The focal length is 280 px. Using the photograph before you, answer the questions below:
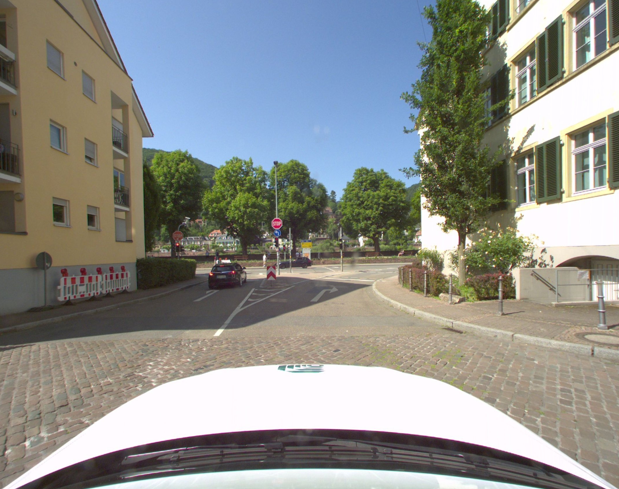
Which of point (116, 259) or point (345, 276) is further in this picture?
point (345, 276)

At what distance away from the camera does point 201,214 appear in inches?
1615

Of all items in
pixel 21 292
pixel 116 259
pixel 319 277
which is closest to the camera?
pixel 21 292

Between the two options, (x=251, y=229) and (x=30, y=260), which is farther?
(x=251, y=229)

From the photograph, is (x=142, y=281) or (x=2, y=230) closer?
(x=2, y=230)

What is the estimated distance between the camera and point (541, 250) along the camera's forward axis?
957cm

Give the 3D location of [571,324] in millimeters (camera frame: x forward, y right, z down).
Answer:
(5658, 5064, 1542)

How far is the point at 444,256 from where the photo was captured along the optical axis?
15358 mm

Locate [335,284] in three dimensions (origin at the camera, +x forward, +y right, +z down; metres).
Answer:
(16.28, 1.43, 2.30)

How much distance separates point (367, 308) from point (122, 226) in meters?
14.9

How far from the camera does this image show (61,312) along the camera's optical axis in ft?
27.4

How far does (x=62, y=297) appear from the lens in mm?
9418

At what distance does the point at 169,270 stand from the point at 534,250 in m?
18.6

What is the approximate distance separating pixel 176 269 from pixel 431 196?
53.3 ft

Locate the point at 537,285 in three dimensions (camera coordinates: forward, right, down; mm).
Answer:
(8623, 6717, 1224)

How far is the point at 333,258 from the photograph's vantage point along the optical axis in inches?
1614

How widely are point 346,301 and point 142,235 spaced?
14.6 m

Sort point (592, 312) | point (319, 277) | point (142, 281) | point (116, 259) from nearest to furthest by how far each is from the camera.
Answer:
point (592, 312), point (116, 259), point (142, 281), point (319, 277)

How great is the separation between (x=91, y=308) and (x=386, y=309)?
968cm

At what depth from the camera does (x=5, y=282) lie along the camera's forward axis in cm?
801

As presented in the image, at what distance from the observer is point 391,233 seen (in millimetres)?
44787

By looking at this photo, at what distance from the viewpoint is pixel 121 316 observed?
8.18 metres

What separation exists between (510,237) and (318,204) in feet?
113
